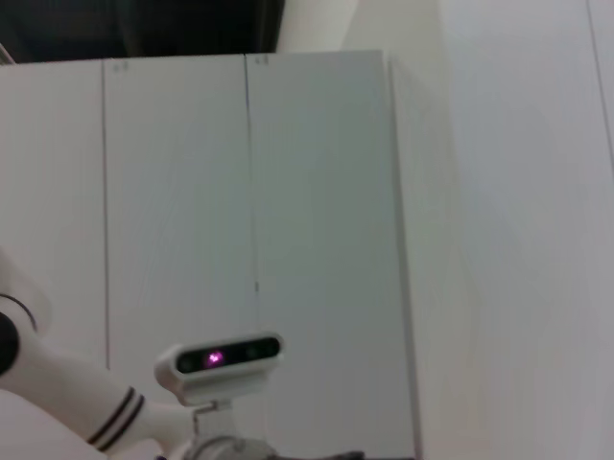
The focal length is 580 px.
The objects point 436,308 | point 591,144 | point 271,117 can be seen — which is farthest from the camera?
point 271,117

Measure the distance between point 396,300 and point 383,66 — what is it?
584mm

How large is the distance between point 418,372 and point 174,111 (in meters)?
0.852

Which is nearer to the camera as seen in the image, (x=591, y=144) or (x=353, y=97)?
(x=591, y=144)

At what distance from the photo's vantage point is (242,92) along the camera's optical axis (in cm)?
144.5

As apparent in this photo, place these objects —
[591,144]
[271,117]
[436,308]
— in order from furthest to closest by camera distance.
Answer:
1. [271,117]
2. [436,308]
3. [591,144]

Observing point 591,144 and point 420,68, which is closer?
point 591,144

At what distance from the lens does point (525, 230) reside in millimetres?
829

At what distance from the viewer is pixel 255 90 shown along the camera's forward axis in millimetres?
1447

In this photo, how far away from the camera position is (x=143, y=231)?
1.385 m

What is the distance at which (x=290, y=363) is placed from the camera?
4.459 ft

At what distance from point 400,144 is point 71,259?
0.819 m

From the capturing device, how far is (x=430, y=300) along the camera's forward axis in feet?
4.015

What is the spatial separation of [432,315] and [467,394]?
0.656 ft

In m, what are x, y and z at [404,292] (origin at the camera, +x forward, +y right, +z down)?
(1.380, 0.216, 0.145)

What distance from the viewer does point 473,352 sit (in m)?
1.026

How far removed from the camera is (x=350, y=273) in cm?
139.3

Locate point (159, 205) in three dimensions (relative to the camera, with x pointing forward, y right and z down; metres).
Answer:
(1.397, -0.369, -0.064)

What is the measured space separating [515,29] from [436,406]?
759 millimetres

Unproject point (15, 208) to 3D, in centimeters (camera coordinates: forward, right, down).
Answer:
(136.8, -69.4, -5.5)

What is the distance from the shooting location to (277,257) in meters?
1.393

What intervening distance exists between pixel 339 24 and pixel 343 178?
74.7cm

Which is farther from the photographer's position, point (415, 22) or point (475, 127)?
point (415, 22)
